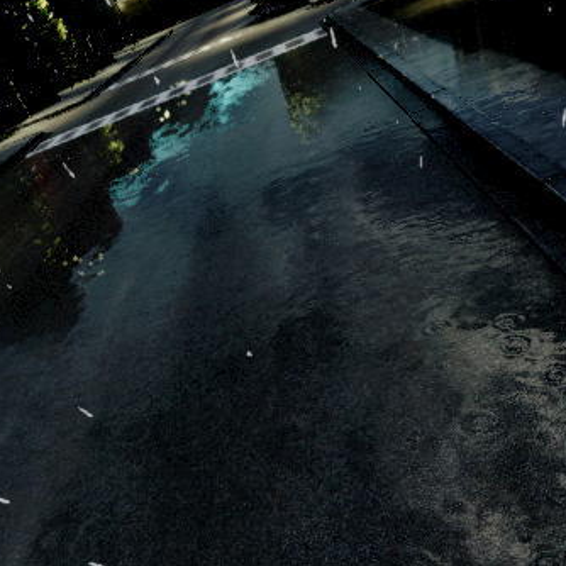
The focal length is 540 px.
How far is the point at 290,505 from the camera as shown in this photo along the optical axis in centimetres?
388

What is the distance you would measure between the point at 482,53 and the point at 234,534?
11.4 m

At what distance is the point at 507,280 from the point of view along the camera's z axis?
5.50m

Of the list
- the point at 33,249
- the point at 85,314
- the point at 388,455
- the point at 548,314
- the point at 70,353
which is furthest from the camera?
the point at 33,249

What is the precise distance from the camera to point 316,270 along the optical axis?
7035mm

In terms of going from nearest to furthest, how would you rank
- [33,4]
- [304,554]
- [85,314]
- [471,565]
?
1. [471,565]
2. [304,554]
3. [85,314]
4. [33,4]

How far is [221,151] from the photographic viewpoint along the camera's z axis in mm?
14024

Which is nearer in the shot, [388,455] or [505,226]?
[388,455]

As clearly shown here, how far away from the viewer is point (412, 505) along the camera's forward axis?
140 inches

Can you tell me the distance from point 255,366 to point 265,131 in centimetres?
968

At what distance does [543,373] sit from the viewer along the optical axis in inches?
168

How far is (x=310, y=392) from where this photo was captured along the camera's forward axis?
16.3ft

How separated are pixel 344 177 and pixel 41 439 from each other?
6.32 metres

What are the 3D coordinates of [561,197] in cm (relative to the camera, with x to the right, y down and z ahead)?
(289, -84, 597)

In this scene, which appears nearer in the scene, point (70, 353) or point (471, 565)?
point (471, 565)

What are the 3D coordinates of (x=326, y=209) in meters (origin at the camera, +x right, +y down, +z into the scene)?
(0.65, -1.06, 8.63)

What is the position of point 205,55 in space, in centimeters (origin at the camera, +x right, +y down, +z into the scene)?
(-470, -1334, 3564)

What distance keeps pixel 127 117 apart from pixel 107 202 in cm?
1254

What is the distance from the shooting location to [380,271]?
6.46 metres

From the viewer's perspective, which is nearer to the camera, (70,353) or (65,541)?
(65,541)

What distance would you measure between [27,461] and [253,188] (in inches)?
263

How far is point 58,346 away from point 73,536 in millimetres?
3843

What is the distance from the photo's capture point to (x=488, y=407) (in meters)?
4.12
